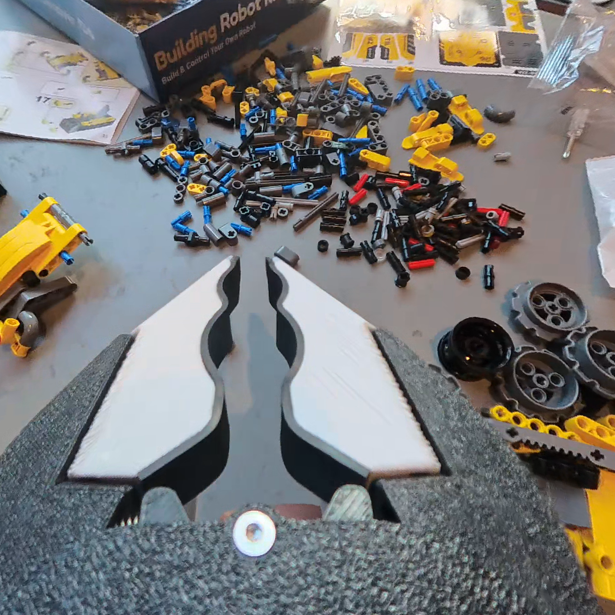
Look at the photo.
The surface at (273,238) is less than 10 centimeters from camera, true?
No
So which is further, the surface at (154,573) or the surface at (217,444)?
The surface at (217,444)
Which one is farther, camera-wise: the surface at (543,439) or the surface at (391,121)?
The surface at (391,121)
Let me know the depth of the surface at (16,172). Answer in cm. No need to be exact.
26 centimeters
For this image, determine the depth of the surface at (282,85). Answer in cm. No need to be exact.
30 centimeters
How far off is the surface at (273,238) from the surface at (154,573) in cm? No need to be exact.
22 centimeters
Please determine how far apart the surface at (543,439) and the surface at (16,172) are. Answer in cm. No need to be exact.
38 centimeters
